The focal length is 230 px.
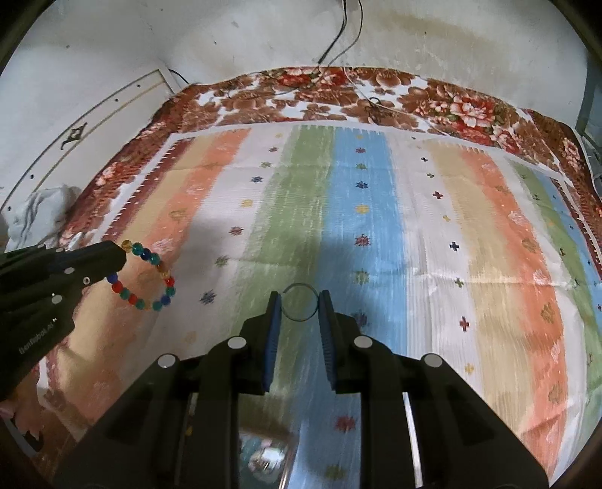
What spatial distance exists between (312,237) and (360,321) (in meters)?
0.138

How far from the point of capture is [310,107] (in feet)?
2.023

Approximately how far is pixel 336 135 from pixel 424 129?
27.1 cm

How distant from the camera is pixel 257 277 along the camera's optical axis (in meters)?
0.295

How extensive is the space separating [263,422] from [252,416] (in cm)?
1.4

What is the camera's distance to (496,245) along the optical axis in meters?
0.279

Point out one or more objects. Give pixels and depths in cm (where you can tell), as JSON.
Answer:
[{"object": "floral blanket", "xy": [338, 94], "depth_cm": 65.0}, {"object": "wall", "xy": [263, 34]}, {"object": "thin ring-shaped bangle", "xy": [300, 301]}]

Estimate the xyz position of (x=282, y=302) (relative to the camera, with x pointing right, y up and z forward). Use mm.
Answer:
(-23, -72, 271)

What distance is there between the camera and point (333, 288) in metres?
0.276

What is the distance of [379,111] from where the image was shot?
58.5 centimetres

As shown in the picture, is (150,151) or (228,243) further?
(150,151)

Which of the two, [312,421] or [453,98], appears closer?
[312,421]

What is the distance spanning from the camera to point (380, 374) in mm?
61

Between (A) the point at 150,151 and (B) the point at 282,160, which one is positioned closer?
(B) the point at 282,160

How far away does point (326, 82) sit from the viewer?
706mm

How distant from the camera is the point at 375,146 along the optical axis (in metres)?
0.462

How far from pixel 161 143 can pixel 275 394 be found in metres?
0.771

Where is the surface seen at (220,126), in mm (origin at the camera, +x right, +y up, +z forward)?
(-246, 351, 607)
